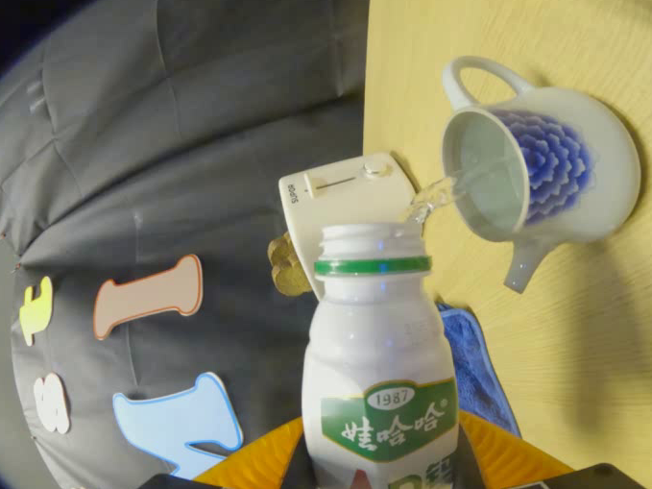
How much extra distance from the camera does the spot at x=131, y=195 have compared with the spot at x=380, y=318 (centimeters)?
61.2

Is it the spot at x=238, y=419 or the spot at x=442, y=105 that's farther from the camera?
spot at x=238, y=419

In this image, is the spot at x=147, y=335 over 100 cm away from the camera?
no

